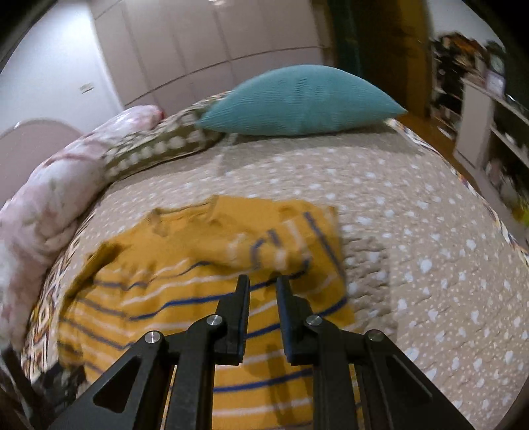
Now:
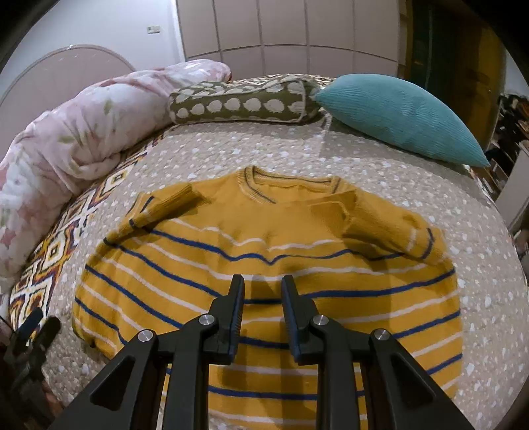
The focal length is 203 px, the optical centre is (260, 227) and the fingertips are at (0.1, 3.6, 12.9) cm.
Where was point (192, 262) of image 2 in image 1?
[111, 297]
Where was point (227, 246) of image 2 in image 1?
[126, 281]
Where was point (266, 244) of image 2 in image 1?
[149, 273]
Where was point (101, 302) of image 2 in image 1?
[70, 339]
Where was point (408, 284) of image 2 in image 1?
[263, 281]
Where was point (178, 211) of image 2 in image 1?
[106, 262]
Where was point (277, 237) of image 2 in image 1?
[158, 265]
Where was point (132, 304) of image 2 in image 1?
[86, 336]
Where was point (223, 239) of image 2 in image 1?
[122, 276]
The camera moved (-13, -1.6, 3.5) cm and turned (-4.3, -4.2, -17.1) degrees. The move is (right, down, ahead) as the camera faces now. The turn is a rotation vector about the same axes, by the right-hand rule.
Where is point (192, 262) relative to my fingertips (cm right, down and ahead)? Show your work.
In image 1: (111, 297)
Lens distortion: too large to triangulate
Depth ≈ 18.9 cm
Right of the camera ≈ -6.7 cm
Down from the camera ≈ 3.4 cm
Offset = (right, down, depth) - fingertips = (-6.7, 3.4, 18.9) - (0.1, 3.6, 12.9) = (-6.8, -0.2, 6.0) cm
Between the fingers? no
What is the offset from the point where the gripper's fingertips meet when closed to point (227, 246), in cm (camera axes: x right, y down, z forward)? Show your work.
In image 1: (126, 281)
Lens distortion: too large to triangulate
Depth ≈ 18.1 cm
Right of the camera = (x - centre x) × depth / focal length = (227 - 260) × 18.1 / 203 = -2.9 cm
Down from the camera = (y - centre y) × depth / focal length = (246 - 227) × 18.1 / 203 = 1.7 cm
Offset = (right, down, depth) - fingertips = (-2.9, 1.7, 18.1) - (0.1, 3.6, 12.9) = (-3.0, -1.9, 5.2) cm
Between the fingers? no
